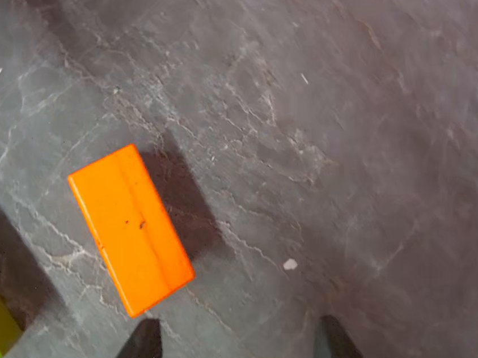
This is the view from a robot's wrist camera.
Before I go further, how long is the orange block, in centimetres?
5.9 centimeters
